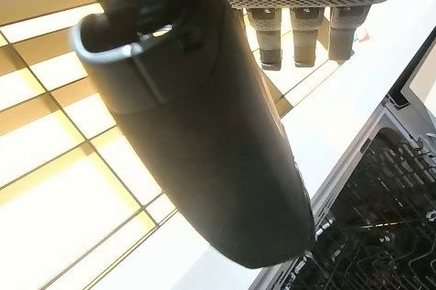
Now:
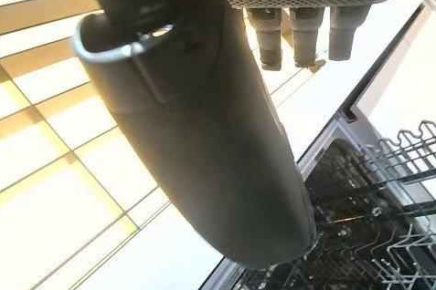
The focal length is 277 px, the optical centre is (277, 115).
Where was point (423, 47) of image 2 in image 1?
out of view
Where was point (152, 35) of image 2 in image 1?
on the gripper
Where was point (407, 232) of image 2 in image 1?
out of view
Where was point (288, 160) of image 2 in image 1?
on the gripper
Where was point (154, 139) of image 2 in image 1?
on the gripper
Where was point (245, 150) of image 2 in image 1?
on the gripper
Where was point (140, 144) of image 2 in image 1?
on the gripper
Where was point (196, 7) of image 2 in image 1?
on the gripper
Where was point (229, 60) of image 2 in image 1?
on the gripper
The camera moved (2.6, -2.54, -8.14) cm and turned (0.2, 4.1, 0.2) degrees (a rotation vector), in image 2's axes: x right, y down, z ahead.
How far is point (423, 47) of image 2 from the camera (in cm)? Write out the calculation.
Same point in image 1: out of view, so can't triangulate
Depth ≈ 94.7 cm
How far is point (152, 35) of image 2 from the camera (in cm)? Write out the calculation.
Same point in image 1: it moves with the camera, so can't triangulate
Depth ≈ 5.2 cm
